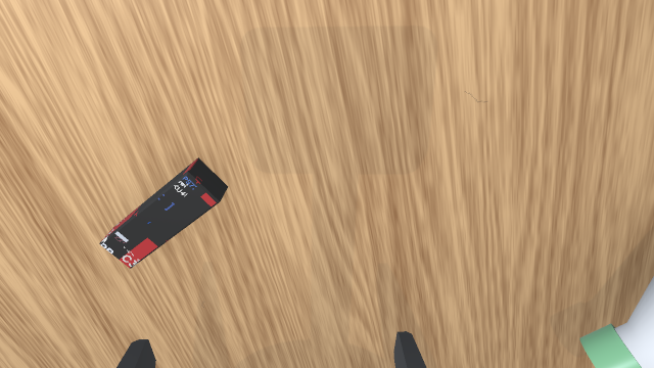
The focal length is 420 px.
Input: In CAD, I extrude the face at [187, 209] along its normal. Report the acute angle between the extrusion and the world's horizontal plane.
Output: 90 degrees.
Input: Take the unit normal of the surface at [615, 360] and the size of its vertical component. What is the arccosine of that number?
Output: 69 degrees.
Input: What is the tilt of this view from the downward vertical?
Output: 29 degrees.
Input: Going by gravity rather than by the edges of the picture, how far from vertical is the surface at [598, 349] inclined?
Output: 2 degrees.
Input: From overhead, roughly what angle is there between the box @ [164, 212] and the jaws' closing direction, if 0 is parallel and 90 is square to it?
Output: 39 degrees.
